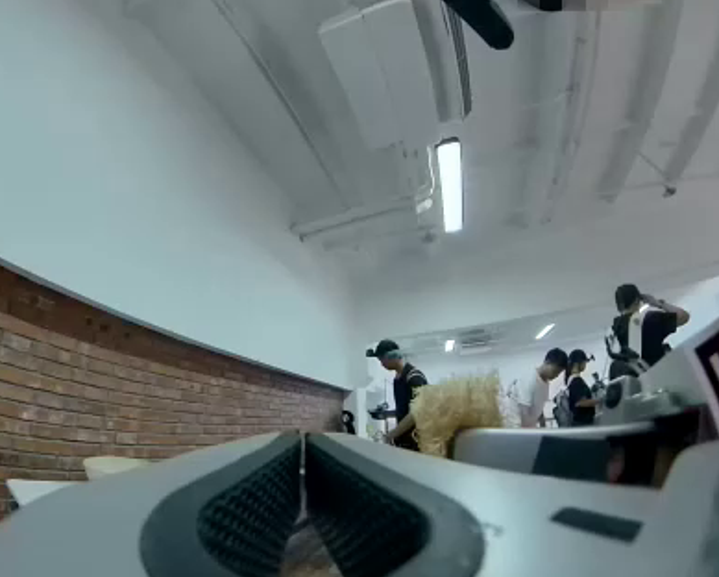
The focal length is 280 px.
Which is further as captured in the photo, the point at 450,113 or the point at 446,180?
the point at 446,180

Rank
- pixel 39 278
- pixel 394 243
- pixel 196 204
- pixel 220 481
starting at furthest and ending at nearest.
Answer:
pixel 394 243
pixel 196 204
pixel 39 278
pixel 220 481

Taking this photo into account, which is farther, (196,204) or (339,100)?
(339,100)

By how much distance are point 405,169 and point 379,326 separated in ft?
7.178

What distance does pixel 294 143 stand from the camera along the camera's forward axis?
7.394ft

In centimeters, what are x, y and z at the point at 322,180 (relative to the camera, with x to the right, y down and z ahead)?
(-34.8, -109.8, 270.9)

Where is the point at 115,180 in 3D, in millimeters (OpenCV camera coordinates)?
(-1065, -509, 910)

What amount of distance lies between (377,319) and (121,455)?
3.557 meters

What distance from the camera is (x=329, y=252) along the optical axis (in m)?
3.760

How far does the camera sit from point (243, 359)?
5.470 ft

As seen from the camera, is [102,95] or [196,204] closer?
[102,95]

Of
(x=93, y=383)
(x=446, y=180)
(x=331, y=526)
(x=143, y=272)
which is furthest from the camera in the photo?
(x=446, y=180)

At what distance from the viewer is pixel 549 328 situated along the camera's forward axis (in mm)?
4058

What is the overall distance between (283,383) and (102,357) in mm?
1600

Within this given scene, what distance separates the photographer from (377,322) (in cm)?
410.8

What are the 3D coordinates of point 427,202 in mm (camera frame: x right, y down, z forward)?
(645, -791, 2568)

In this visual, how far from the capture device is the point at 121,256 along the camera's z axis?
914 mm

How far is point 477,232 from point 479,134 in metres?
1.744

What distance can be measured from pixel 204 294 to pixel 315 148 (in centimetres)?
158.5

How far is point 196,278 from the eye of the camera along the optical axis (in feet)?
4.450

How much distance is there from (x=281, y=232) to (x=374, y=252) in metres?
1.964

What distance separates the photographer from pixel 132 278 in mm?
956

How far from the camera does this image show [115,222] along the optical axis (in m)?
0.903
